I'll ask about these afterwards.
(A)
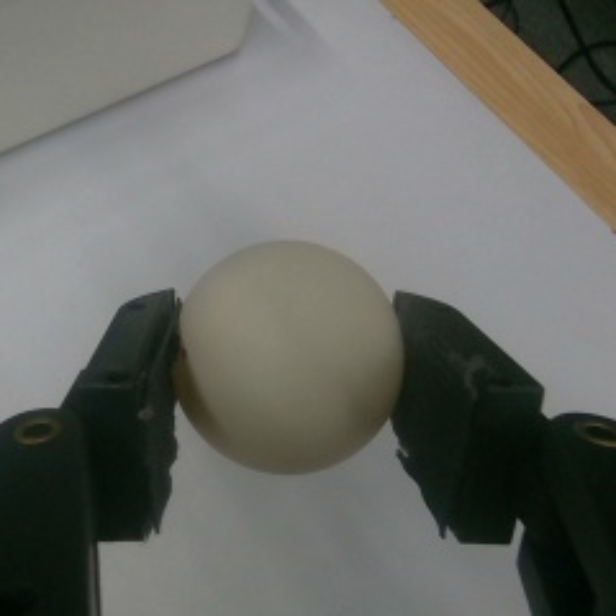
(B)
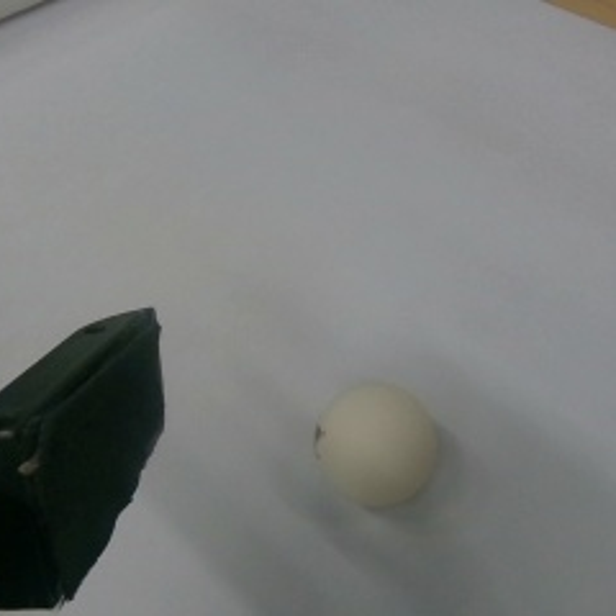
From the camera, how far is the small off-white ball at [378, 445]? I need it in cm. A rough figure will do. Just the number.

17

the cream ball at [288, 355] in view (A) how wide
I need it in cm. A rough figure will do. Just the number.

4

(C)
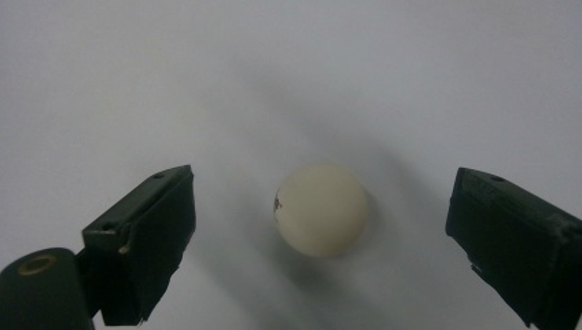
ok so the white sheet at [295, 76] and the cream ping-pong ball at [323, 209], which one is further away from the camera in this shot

white sheet

